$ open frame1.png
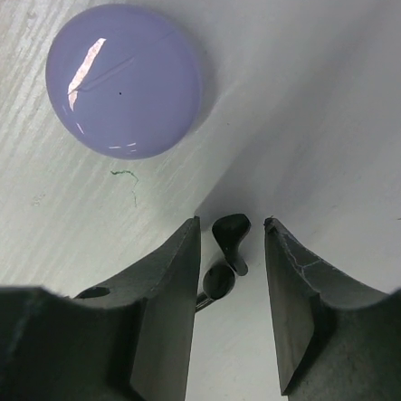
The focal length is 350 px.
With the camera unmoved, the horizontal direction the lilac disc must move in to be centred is right.
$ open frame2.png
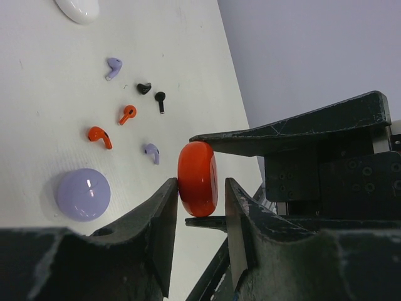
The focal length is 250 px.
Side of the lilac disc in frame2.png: left.
